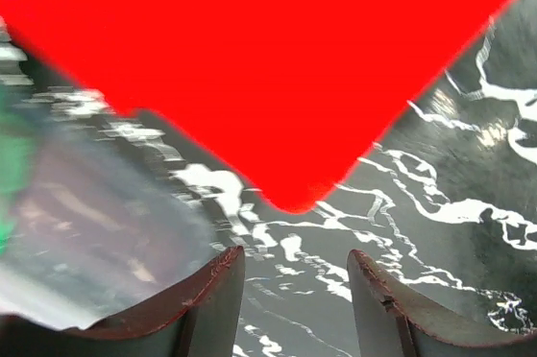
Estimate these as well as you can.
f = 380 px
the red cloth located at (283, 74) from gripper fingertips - 85mm
